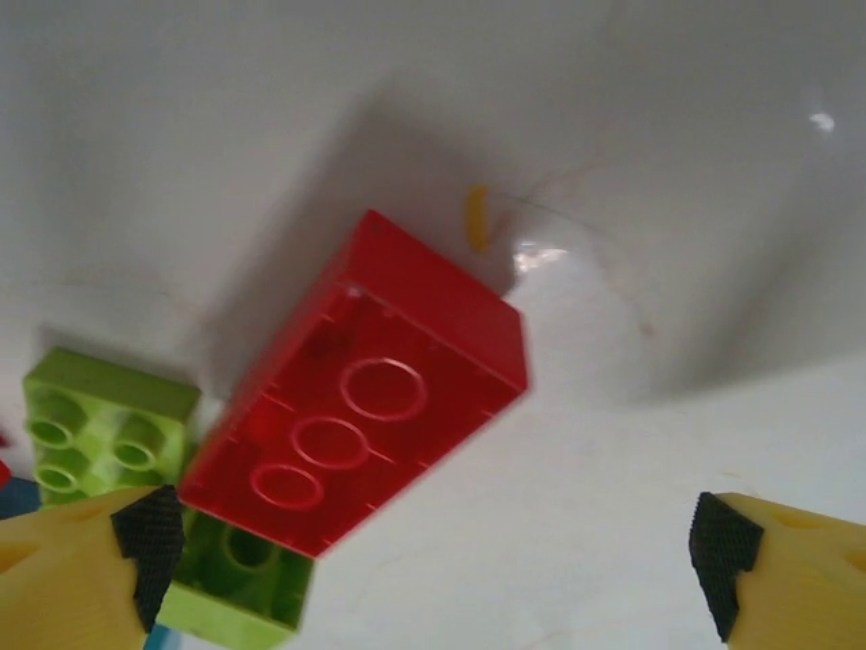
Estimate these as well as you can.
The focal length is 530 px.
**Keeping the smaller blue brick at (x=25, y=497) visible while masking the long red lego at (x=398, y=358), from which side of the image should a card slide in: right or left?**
right

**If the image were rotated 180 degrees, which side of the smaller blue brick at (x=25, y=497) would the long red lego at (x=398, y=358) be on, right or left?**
left

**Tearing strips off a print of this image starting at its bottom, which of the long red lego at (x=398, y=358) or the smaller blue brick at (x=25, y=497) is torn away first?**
the smaller blue brick

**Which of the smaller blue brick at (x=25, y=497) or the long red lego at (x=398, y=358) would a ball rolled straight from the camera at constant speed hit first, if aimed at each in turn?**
the long red lego

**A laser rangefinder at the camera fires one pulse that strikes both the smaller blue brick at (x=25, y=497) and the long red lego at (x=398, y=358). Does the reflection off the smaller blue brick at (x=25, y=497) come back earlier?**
no

